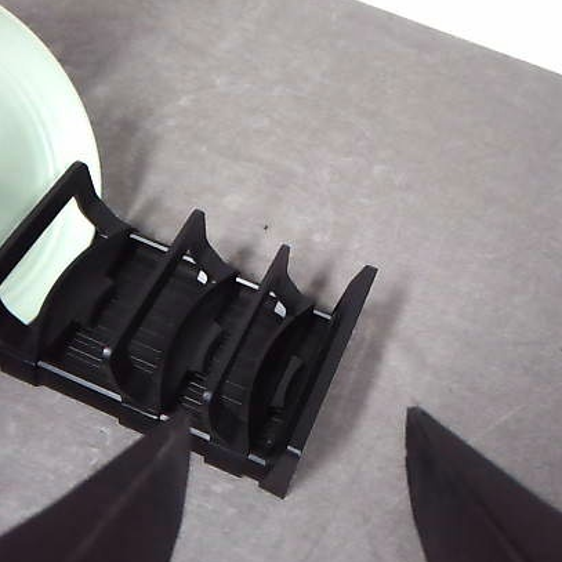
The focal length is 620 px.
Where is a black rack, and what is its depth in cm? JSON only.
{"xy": [124, 355], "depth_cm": 32.4}
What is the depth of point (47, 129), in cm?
39.4
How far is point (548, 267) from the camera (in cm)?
46.1
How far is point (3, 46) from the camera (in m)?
0.363
